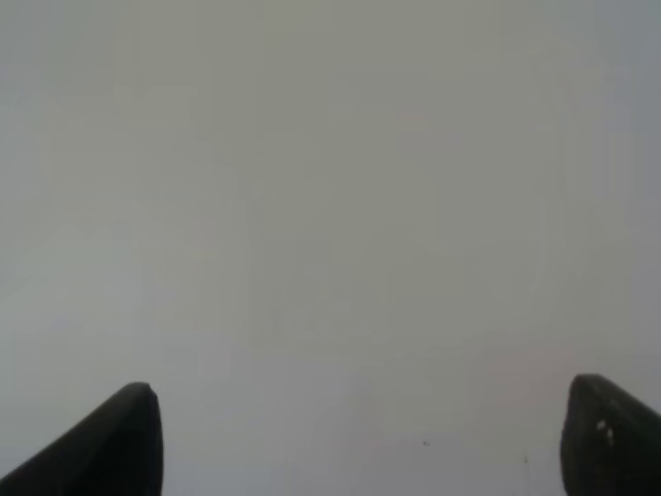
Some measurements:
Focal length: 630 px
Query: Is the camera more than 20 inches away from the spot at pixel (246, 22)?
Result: no
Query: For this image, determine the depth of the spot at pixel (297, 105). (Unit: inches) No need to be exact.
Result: 14 inches from the camera.
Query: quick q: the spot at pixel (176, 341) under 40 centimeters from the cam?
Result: yes
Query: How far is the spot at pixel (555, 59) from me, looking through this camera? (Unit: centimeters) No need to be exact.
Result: 35 centimeters from the camera.
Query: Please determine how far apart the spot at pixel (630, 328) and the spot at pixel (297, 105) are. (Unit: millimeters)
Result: roughly 211 millimeters
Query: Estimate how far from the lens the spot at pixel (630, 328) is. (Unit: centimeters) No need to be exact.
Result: Around 33 centimeters.
